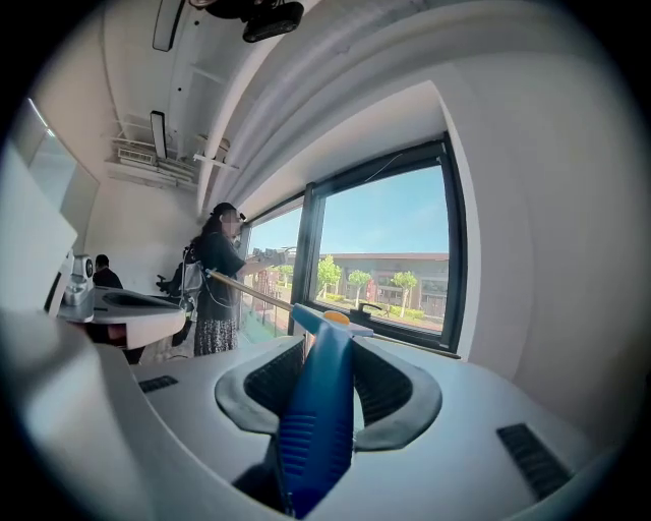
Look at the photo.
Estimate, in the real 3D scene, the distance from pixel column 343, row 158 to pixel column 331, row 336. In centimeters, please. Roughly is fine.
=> ~93 cm
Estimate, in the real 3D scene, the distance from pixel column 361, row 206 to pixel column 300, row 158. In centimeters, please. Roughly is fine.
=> ~46 cm
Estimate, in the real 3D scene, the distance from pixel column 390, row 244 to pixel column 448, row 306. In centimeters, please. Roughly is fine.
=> ~39 cm
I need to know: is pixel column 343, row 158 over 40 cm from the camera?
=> yes
